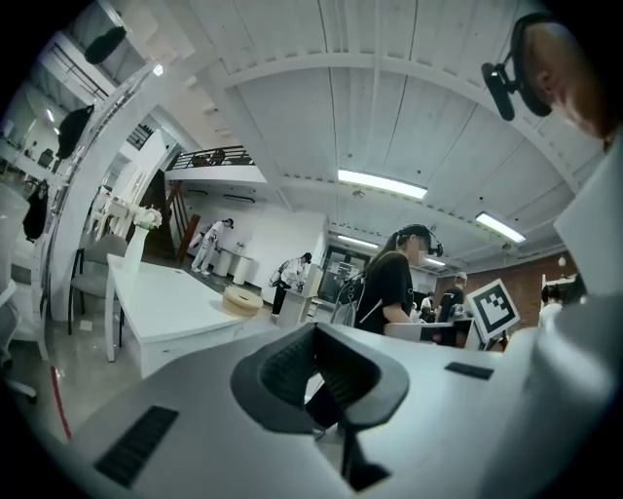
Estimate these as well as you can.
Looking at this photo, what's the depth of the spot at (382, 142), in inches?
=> Close to 59.8 inches.
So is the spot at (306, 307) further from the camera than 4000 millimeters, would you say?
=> No.
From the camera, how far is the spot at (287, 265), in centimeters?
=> Approximately 327.1 centimeters.
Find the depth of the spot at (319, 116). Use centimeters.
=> 144.3 centimeters or so.
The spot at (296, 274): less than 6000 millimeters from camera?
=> Yes.
